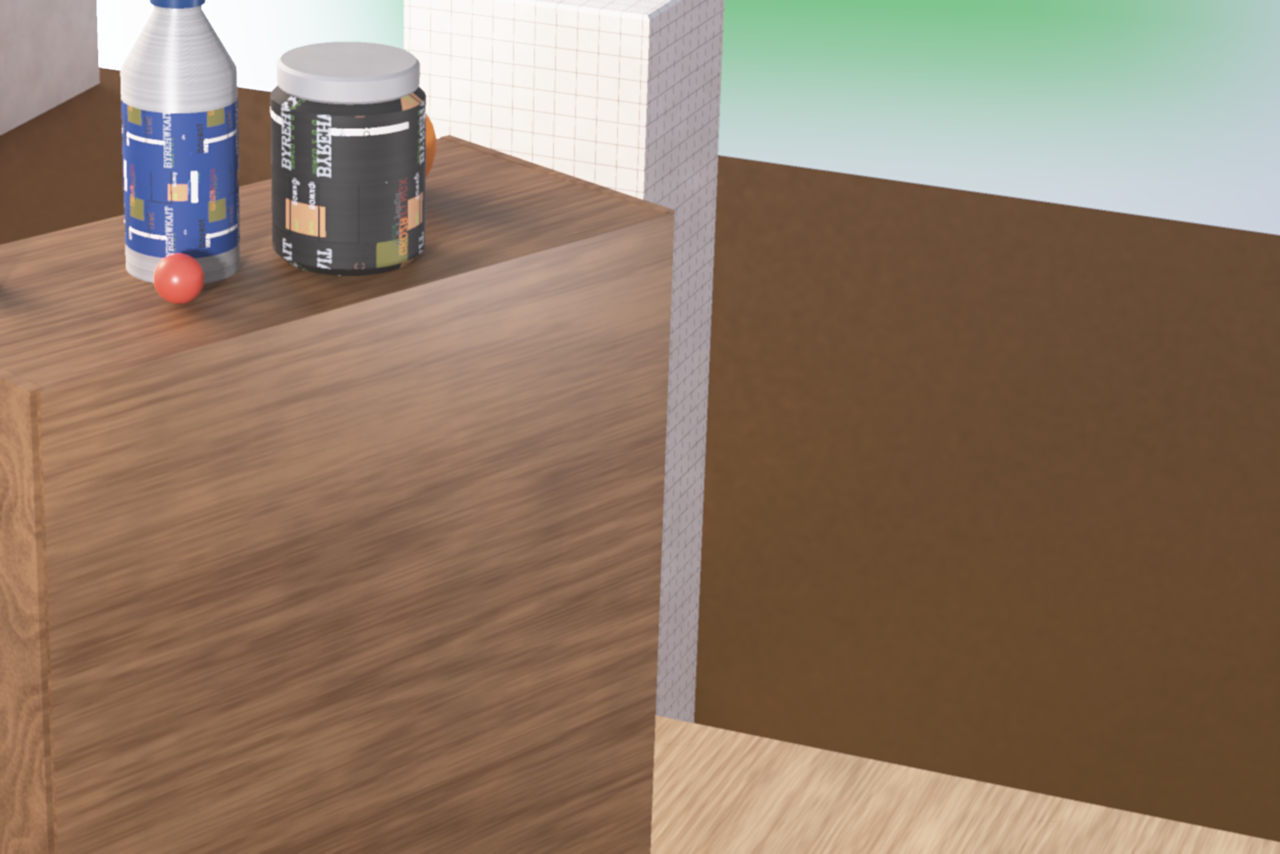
From the camera, how far is the ball located at (x=178, y=278)?
[A] 1.72 m
[B] 1.12 m
A
In the actual world, the jar located at (x=348, y=158) is how far from the spot at pixel (x=610, y=179)?
[A] 0.66 m
[B] 1.41 m
B
what is distance of the bottle located at (x=180, y=144) to the camera
[A] 1.73 m
[B] 2.46 m
A
Could you estimate how far the jar located at (x=348, y=158) is from the camera?
[A] 3.39 m
[B] 1.76 m
B
How far is the spot at pixel (x=777, y=276) from where the picture was taken?
[A] 6.02 m
[B] 0.77 m
[C] 1.53 m
[D] 3.03 m
A
How far off is the spot at pixel (x=50, y=742) from whoever took this picture?
[A] 0.35 m
[B] 0.77 m
[C] 1.68 m
C
The ball located at (x=178, y=278) from the bottle located at (x=180, y=144), distance?
[A] 0.11 m
[B] 0.05 m
[C] 0.07 m
C
Tell me how far into the scene the spot at pixel (x=1211, y=403) sits, measured from the camera.
[A] 7.92 m
[B] 5.48 m
[C] 11.46 m
[D] 16.56 m
B
